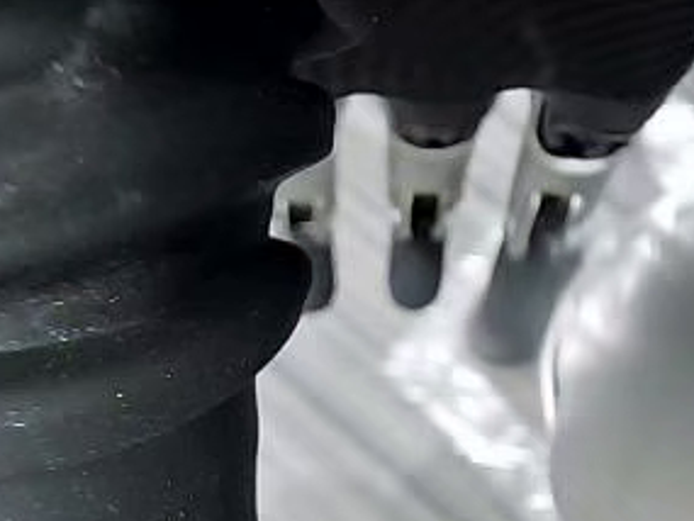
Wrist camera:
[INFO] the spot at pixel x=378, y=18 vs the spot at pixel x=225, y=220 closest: The spot at pixel x=225, y=220
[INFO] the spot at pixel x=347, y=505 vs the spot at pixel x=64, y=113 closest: The spot at pixel x=64, y=113
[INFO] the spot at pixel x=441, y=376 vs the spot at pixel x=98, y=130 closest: The spot at pixel x=98, y=130
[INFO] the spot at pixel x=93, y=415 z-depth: 0.052 meters
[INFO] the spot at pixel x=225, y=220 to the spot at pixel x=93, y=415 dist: 0.018 meters
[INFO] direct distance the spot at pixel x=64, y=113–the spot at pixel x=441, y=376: 0.521 meters
